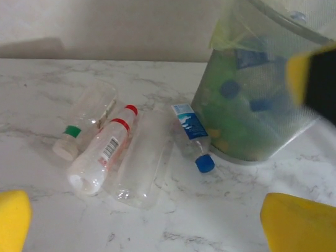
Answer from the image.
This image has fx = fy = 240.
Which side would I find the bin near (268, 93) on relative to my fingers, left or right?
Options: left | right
right

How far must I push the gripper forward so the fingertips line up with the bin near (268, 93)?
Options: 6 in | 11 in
11 in

